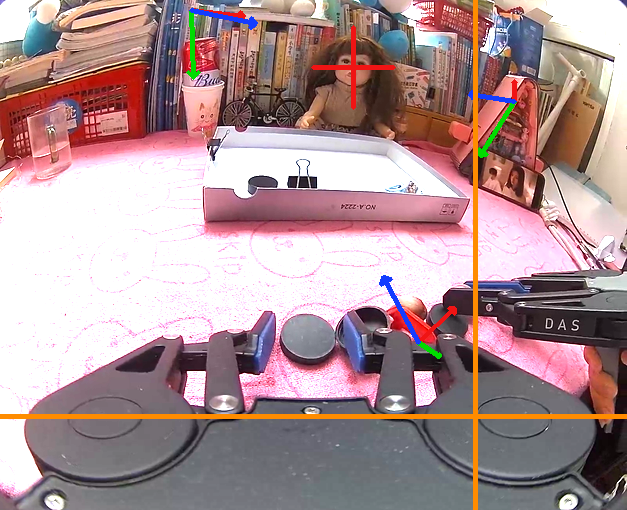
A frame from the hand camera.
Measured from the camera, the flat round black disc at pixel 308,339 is 6 in away.
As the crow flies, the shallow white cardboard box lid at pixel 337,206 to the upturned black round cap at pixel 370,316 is 5 in.
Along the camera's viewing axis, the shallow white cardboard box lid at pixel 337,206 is 11 in out.
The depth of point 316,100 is 20 in.
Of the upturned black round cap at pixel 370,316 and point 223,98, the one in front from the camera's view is the upturned black round cap at pixel 370,316.
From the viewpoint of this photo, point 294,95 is 22 in away.
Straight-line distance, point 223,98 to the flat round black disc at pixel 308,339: 21 in.
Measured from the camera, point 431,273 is 10 in away.
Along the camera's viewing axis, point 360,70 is 17 in out.
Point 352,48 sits 16 in from the camera.
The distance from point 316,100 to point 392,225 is 13 in.
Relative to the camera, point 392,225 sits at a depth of 12 in.
